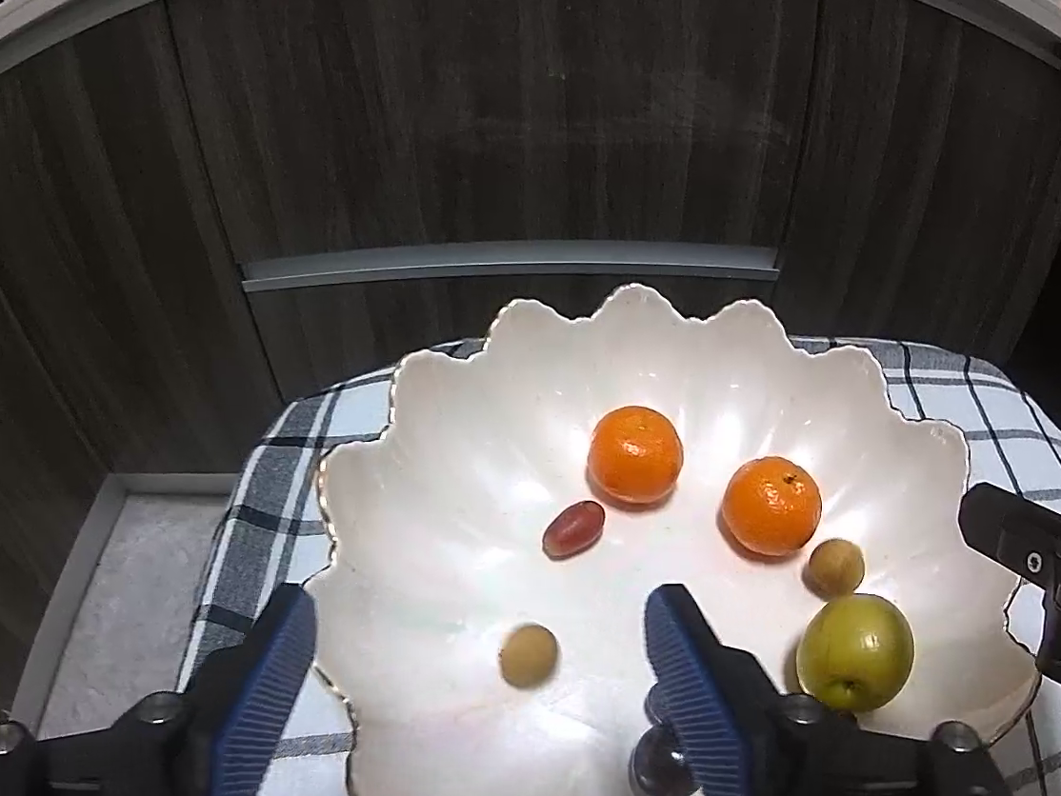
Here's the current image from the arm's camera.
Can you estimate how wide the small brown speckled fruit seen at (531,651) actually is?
0.9 inches
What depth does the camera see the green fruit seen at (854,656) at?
6.5 inches
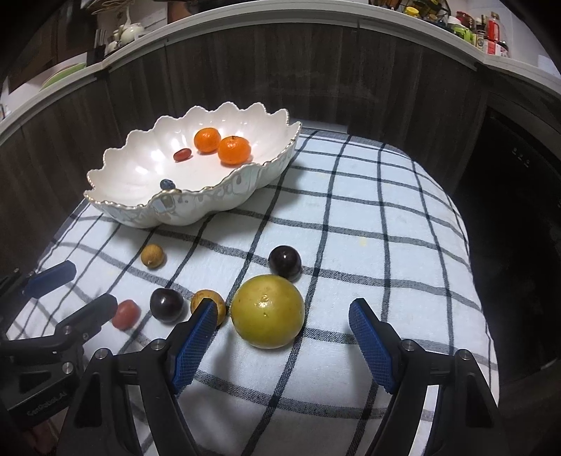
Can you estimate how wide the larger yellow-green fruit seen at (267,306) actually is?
1.7 inches
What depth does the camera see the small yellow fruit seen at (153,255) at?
6.7 inches
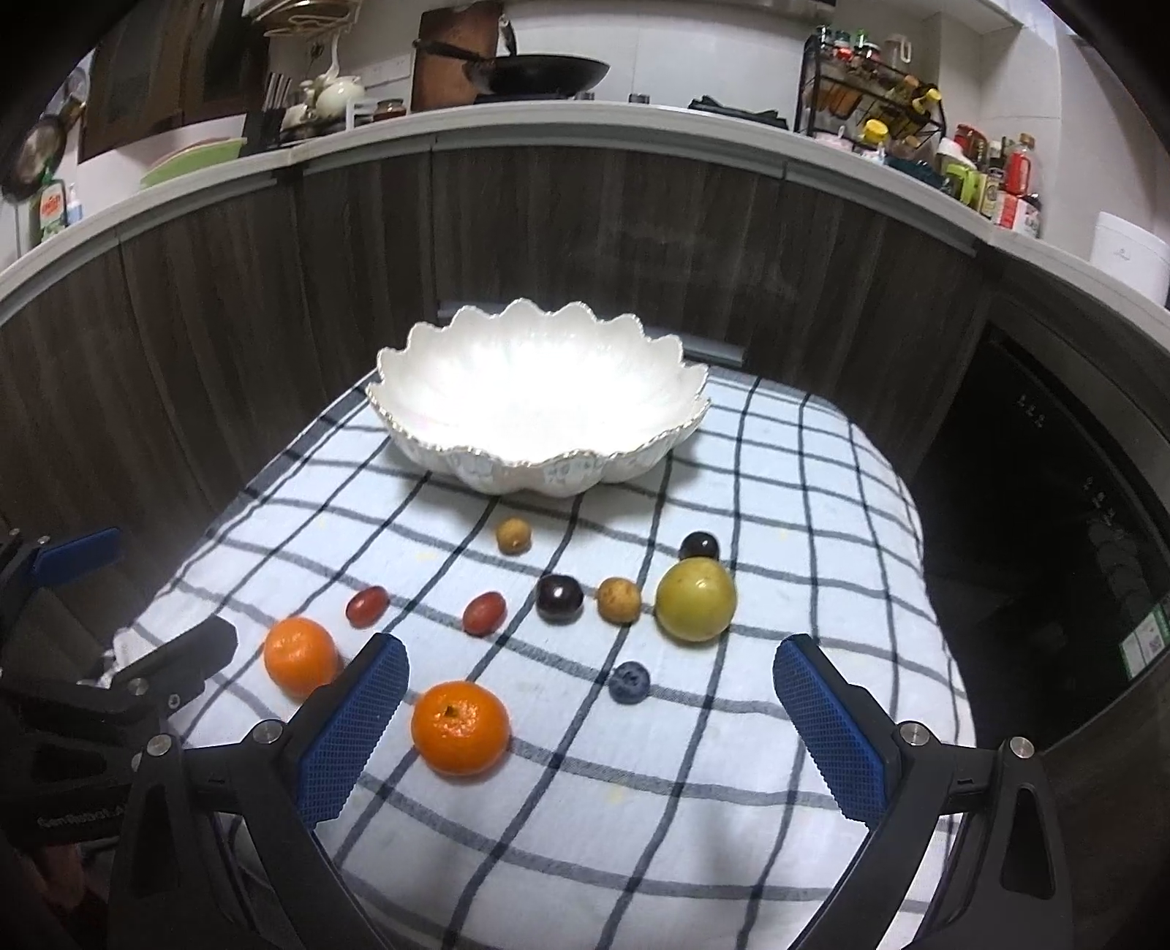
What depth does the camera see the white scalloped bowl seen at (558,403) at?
16.8 inches
